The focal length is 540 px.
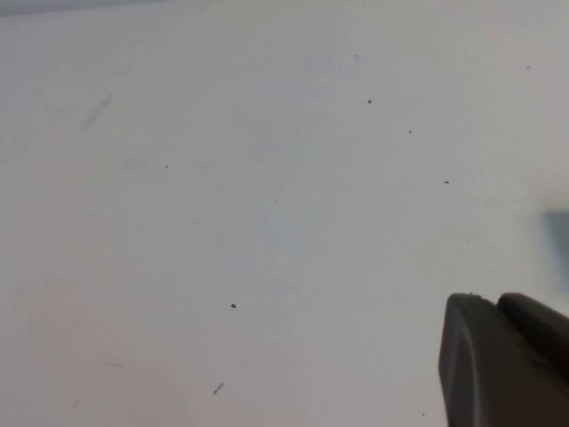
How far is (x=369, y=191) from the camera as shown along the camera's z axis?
0.33m

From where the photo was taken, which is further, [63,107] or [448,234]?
[63,107]

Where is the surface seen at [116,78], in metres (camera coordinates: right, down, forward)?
(-0.146, -0.126, 0.479)

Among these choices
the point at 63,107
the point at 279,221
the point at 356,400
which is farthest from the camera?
the point at 63,107

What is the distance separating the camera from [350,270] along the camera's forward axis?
29.0cm

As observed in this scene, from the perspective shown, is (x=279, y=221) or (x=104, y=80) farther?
(x=104, y=80)

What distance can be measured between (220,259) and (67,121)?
21.6cm

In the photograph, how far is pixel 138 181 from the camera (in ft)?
1.22

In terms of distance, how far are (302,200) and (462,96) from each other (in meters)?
0.15

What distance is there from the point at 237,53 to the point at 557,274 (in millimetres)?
328

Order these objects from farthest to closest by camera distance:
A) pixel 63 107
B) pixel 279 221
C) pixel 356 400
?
pixel 63 107 > pixel 279 221 > pixel 356 400

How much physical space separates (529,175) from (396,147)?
0.08m

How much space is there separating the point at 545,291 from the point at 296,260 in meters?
0.13

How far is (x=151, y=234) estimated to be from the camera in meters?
0.33

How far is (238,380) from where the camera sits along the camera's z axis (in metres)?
0.25

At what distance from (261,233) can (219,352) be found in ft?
0.27

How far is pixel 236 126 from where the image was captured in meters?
0.40

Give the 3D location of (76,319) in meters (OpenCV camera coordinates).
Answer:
(-0.112, 0.054, 0.294)

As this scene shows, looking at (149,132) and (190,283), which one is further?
(149,132)

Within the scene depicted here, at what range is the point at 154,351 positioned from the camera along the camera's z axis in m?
0.27

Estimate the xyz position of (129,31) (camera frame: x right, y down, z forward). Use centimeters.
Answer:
(-15.2, -19.0, 54.2)

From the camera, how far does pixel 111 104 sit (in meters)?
0.45

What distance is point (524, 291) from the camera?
26.4 centimetres
